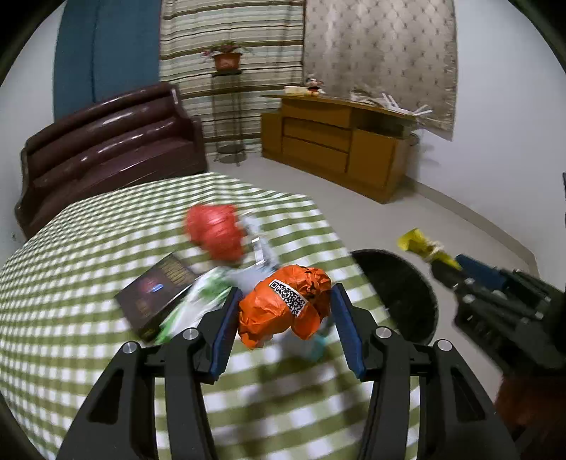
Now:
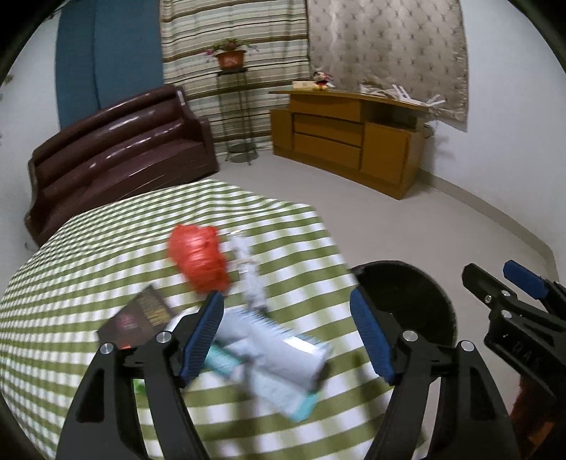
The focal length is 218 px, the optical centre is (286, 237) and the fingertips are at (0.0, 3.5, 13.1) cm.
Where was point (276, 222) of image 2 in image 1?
[279, 207]
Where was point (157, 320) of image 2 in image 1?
[180, 281]
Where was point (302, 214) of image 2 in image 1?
[301, 202]
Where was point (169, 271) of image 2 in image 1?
[184, 245]
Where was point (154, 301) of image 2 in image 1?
[177, 265]
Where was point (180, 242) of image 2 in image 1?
[199, 218]
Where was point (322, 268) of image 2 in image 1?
[321, 242]
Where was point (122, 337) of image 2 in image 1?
[144, 299]
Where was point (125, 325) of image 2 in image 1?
[147, 288]
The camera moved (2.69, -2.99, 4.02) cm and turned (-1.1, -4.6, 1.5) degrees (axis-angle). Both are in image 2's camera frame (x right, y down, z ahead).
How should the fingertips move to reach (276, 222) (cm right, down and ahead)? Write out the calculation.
In image 1: (279, 207)
Lens distortion: small
Corrected for the turn = (279, 207) rotated by (1.1, 4.6, -1.5) degrees = (296, 203)
Disparity in x = 296 - 276 = 20 px
Pixels from centre = 296 - 286 = 10 px
Depth = (focal length * move right - pixels from centre * move ahead) / disparity = (218 * 2.69 - 10 * 4.02) / 20 = (586.42 - 40.2) / 20 = 546.22 / 20 = 27.3 cm
Right of the camera = (x - centre x) * depth / focal length = (276 - 286) * 27.3 / 218 = -1.3 cm
Down from the camera = (y - centre y) * depth / focal length = (222 - 237) * 27.3 / 218 = -1.9 cm
Offset = (right, down, depth) - fingertips = (-1.3, -1.9, 27.3) - (0.0, 3.5, 13.1) = (-1.3, -5.4, 14.2) cm
Between the fingers? no
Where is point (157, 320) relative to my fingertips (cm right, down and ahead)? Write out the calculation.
In image 1: (180, 281)
Lens distortion: too large to triangulate
Estimated depth: about 14.8 cm
Right of the camera: about -10.7 cm
Down from the camera: about 6.9 cm
Offset = (right, down, depth) - fingertips = (-10.7, 6.9, 14.8) - (0.0, 3.5, 13.1) = (-10.7, 3.4, 1.7) cm
Between the fingers? no
